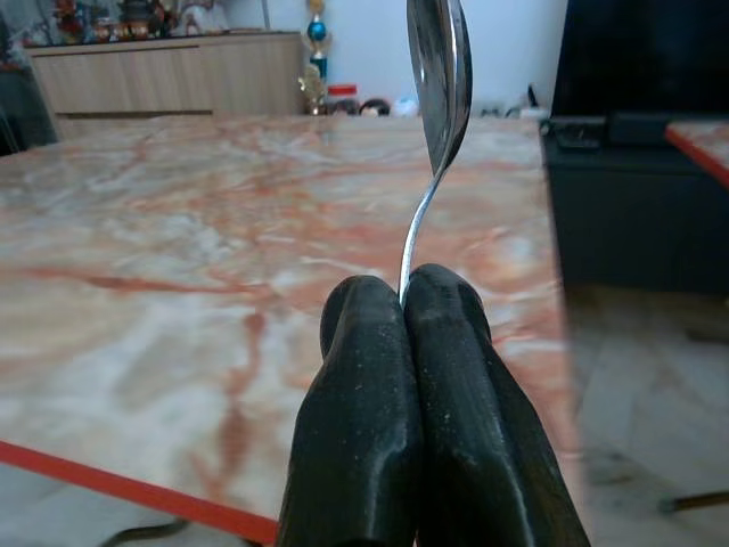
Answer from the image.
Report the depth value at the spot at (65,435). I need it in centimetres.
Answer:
22.1
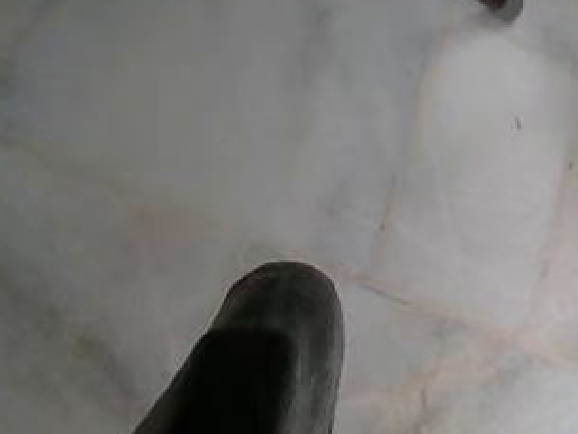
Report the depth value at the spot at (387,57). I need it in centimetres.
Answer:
69.6
